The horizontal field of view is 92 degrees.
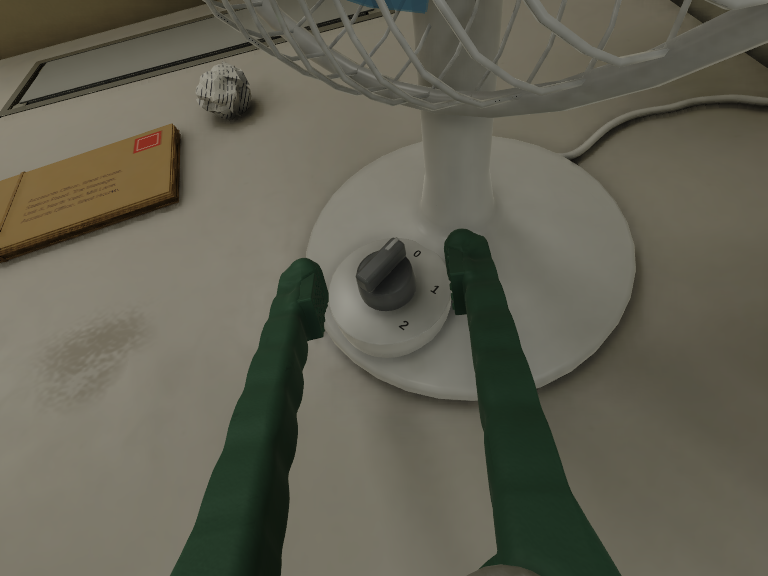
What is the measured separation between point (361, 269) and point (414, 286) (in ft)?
0.105

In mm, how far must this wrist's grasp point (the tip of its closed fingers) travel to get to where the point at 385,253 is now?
16

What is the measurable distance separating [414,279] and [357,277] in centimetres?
3.3

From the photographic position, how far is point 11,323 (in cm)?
29.1

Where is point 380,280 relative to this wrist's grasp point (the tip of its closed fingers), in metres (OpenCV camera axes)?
(-0.002, 0.004, 0.015)

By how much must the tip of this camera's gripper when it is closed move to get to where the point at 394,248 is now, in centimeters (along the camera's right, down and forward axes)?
(0.5, -1.2, 1.4)

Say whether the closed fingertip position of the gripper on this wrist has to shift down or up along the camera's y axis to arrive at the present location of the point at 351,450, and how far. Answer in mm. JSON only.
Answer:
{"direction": "down", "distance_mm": 95}

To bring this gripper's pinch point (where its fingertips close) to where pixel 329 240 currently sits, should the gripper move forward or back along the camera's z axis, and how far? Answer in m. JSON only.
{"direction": "forward", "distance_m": 0.082}

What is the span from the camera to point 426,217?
0.217 meters

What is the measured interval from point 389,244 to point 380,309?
0.035m

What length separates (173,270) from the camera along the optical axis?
292 millimetres

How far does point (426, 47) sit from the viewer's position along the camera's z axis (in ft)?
0.454

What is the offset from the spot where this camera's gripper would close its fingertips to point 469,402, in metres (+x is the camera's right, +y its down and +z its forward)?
(0.046, 0.071, 0.030)

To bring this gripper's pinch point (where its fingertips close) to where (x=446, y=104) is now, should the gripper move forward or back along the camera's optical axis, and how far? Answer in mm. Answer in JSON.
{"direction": "back", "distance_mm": 68}

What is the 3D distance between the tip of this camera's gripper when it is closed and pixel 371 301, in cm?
2.7

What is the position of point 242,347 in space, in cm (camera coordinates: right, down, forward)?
(-9.3, 3.9, 24.5)

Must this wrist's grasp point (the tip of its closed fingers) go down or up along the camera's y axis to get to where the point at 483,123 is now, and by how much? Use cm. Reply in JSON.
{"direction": "up", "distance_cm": 6.4}

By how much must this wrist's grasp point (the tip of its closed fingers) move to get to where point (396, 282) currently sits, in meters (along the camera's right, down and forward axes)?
(0.006, 0.005, 0.016)

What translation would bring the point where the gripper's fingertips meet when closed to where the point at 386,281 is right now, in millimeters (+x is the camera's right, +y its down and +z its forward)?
(1, 5, 17)

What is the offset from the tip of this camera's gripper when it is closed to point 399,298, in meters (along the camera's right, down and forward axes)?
(0.008, 0.014, 0.019)
